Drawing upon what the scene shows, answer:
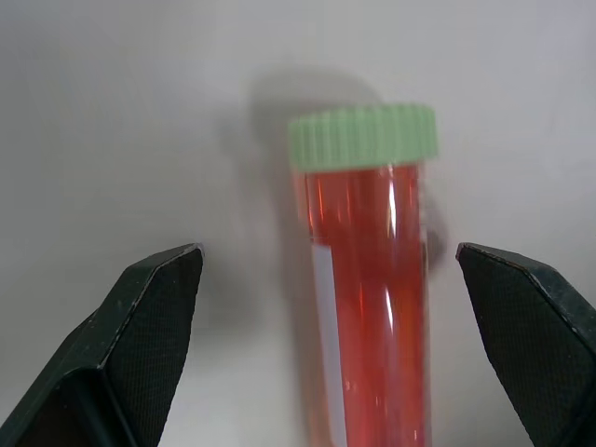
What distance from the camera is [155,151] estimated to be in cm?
10.0

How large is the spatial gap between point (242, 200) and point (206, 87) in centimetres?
3.2

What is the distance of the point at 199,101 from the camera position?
0.099 m

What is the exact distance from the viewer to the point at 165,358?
7.4 cm

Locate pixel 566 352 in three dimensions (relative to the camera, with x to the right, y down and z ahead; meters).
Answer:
(0.045, 0.021, 0.061)

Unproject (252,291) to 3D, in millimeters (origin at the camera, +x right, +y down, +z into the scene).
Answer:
(-13, 20, 109)

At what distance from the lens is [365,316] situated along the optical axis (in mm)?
88

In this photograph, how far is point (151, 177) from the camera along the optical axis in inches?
3.98

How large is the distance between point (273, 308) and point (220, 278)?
0.060 ft

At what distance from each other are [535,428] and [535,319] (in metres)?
0.021

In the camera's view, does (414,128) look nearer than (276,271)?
Yes

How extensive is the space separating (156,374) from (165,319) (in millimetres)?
11

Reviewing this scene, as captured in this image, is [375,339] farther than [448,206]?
No

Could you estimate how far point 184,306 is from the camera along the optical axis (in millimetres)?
86

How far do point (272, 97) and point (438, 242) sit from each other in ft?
0.210

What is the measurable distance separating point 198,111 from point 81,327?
62 mm

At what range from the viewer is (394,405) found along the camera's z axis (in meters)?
0.092

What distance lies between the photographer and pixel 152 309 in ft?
0.227

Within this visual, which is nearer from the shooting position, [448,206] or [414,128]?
[414,128]

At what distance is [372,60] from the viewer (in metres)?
0.102

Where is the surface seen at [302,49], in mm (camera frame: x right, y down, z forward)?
(1, -48, 100)
